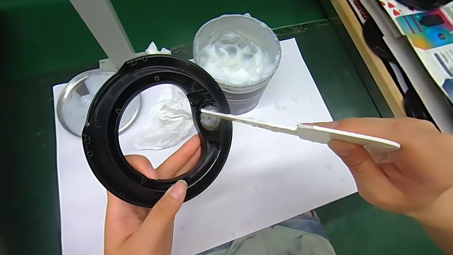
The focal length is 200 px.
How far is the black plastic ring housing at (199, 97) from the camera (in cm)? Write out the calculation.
Edge pixels: (151, 54), (151, 207)
Actual size ~ 14.3 cm
Size in pixels = 207 - 54 = 153 px
Depth = focal length * actual size / size in pixels = 200 * 14.3 / 153 = 18.7 cm
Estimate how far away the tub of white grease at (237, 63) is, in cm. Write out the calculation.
Edge pixels: (202, 25), (258, 102)
Actual size ~ 16.3 cm
Size in pixels = sqrt((258 - 202)**2 + (102 - 25)**2) = 95 px
Depth = focal length * actual size / size in pixels = 200 * 16.3 / 95 = 34.3 cm
